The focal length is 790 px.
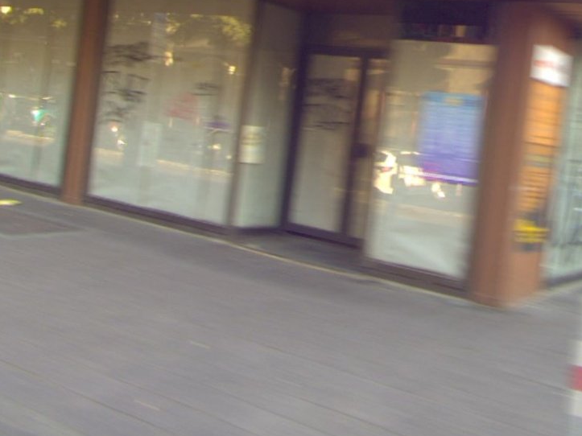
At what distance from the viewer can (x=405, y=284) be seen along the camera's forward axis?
7.88 metres

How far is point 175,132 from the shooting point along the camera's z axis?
9875mm

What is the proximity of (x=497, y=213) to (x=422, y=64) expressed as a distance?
1657mm

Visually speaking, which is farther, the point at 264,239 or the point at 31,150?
the point at 31,150

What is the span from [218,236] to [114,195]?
1.85 m

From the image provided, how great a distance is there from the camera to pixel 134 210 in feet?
33.5

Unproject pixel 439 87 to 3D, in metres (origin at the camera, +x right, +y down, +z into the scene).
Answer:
(1.47, -1.24, 7.68)

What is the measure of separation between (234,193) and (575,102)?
12.9 ft

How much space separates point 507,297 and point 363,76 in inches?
129

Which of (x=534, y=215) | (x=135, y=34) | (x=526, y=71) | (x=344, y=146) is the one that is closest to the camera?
(x=526, y=71)

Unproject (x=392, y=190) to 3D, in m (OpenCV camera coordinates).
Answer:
(1.03, -0.27, 8.00)

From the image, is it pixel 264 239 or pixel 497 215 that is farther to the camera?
pixel 264 239

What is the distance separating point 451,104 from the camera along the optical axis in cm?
759

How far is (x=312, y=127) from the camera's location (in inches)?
388

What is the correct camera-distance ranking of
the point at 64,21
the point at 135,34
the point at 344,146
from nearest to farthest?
the point at 344,146, the point at 135,34, the point at 64,21

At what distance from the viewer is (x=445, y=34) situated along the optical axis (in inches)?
296

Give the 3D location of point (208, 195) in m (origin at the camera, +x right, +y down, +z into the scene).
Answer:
(-0.95, -0.26, 9.53)

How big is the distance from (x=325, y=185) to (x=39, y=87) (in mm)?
4485

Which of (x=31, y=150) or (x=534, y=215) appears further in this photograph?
(x=31, y=150)

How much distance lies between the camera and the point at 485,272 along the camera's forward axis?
24.0ft

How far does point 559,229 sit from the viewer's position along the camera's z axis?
842cm

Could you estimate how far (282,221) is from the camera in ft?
32.7

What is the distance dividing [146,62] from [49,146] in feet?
7.07
